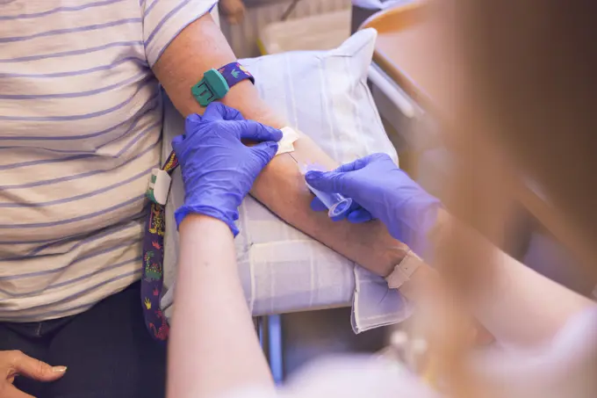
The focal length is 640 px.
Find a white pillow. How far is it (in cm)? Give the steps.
Position in the image: (343, 137)
Endpoints: (275, 311), (325, 53)
Size in the image = √((325 - 275)² + (311 - 53)²) = 263 px
True size ≈ 37.8 cm
Distance = focal length · true size / size in the image = 640 · 37.8 / 263 = 92.0 cm
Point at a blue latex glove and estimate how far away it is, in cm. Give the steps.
Position in the image: (382, 198)
Endpoints: (310, 171), (433, 224)
Size in the image = √((433 - 310)² + (224 - 171)²) = 134 px
True size ≈ 16.0 cm
Distance = focal length · true size / size in the image = 640 · 16.0 / 134 = 76.4 cm
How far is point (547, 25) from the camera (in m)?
0.409
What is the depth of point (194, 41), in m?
0.847
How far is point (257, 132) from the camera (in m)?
0.860
